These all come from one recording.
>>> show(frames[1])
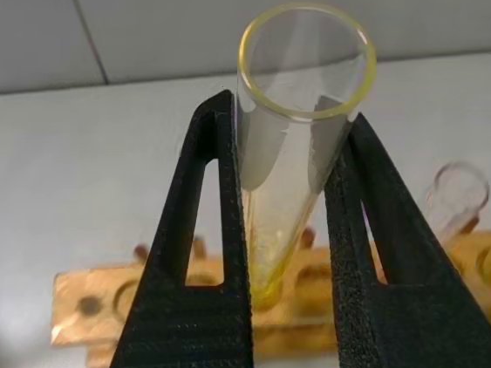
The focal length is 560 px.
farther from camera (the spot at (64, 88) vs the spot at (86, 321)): The spot at (64, 88)
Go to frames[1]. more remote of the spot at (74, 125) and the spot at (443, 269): The spot at (74, 125)
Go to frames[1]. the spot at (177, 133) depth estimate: 17.0 inches
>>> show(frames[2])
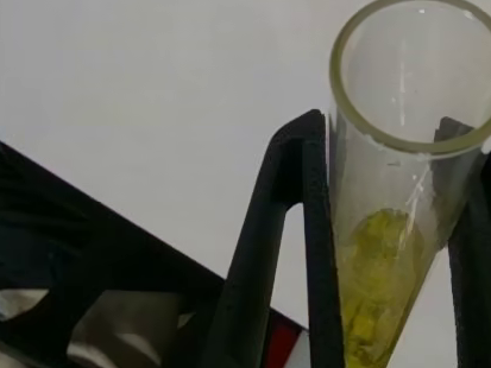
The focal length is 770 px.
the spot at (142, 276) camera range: 47.3 inches
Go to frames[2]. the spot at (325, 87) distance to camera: 10.4 inches
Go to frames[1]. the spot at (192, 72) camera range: 17.8 inches
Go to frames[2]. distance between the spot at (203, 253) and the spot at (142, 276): 29.4 inches
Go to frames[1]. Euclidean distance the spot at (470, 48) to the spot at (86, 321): 14.3 inches
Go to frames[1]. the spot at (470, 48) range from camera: 17.9 inches
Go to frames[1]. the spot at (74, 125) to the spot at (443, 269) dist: 15.5 inches
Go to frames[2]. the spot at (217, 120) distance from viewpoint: 12.7 inches
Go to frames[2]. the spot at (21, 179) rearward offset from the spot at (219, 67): 35.0 inches
